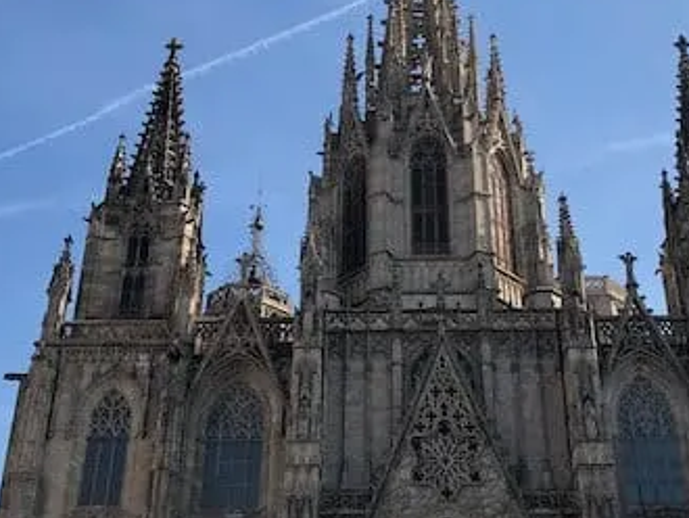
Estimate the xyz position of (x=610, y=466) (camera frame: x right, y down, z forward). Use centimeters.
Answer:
(707, 552, 2693)

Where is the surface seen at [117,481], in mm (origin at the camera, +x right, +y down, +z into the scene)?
(-6531, 6423, 29841)

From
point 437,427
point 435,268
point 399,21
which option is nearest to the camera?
point 437,427

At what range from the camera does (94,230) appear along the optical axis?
35.5 metres

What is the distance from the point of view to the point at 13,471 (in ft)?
96.5

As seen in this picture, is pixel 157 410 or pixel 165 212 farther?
pixel 165 212

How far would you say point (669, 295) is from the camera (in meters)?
36.2

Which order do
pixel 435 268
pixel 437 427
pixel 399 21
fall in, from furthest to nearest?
pixel 399 21
pixel 435 268
pixel 437 427

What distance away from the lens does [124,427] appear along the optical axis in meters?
30.8

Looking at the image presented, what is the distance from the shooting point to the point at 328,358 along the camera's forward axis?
1204 inches

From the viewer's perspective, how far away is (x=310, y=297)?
30.7m

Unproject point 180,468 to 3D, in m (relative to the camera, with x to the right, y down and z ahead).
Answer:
(-4.62, 5.93, 29.11)

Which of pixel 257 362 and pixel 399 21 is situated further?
pixel 399 21

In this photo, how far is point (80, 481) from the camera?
97.8 feet

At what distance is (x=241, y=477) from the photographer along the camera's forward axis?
29791mm

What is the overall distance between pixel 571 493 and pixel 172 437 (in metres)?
11.2

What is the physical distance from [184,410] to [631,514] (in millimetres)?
13145

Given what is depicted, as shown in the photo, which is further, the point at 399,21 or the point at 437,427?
the point at 399,21

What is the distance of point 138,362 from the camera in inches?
1247

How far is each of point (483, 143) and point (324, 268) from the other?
816 centimetres

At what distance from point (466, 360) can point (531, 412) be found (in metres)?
2.50

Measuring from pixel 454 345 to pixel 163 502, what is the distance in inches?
375

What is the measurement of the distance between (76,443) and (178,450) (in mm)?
3323
